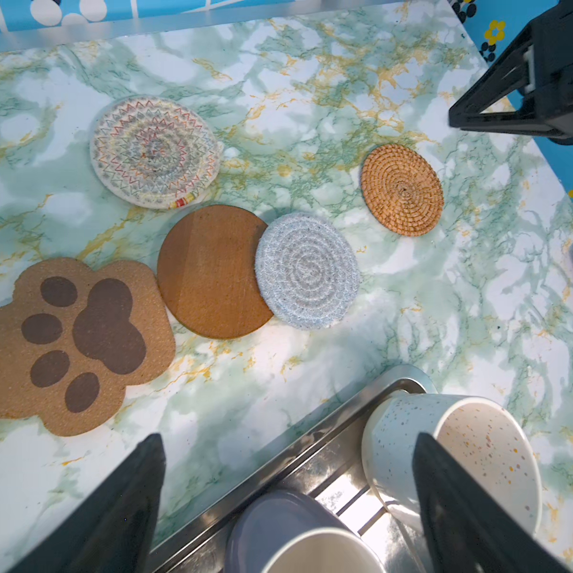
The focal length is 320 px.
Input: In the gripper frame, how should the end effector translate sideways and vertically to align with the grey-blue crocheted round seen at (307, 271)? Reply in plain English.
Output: To line the gripper up with the grey-blue crocheted round seen at (307, 271) in its own frame, it should move 2.3 cm to the right and 4.6 cm down.
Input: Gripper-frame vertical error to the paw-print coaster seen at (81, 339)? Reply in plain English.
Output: The gripper's vertical error to the paw-print coaster seen at (81, 339), expressed in its own frame, is 5.8 cm down.
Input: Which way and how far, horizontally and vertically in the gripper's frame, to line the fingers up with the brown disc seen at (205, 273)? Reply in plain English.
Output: To line the gripper up with the brown disc seen at (205, 273) in its own frame, it should move 6.4 cm to the left and 3.5 cm down.
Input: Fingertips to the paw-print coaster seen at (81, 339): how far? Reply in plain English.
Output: The straight-line distance between the gripper tips and the paw-print coaster seen at (81, 339) is 19.8 cm.
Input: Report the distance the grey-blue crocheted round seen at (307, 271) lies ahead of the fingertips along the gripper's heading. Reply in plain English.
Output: Depth-wise, along the approach, the grey-blue crocheted round seen at (307, 271) lies in front of the fingers by 19.9 cm.
